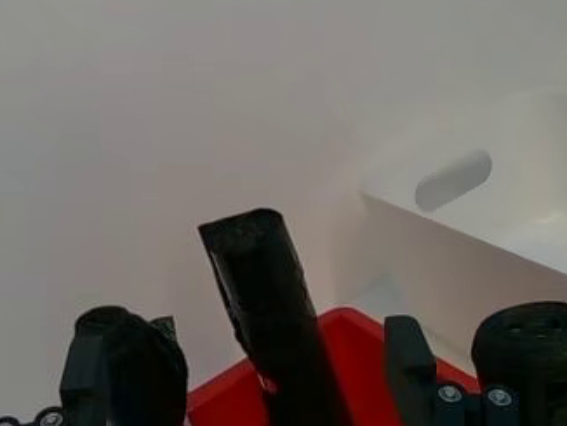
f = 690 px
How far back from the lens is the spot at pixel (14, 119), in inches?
16.1 in
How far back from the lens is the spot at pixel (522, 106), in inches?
23.6 in
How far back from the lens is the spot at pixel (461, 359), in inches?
19.7 in
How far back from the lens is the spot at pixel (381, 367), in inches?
17.0 in
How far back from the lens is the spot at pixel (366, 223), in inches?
22.9 in
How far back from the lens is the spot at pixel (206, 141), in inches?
19.0 in
